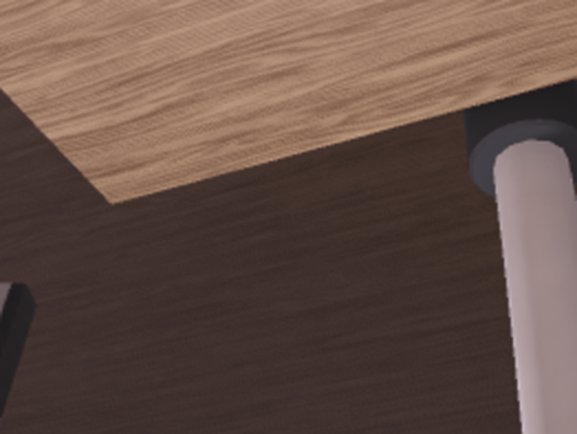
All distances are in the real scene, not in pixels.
point x=448, y=318 distance from point x=364, y=415 ... 1.8 feet
point x=472, y=95 distance from point x=159, y=95 ... 0.7 feet
point x=415, y=186 distance from point x=397, y=355 ... 2.3 feet
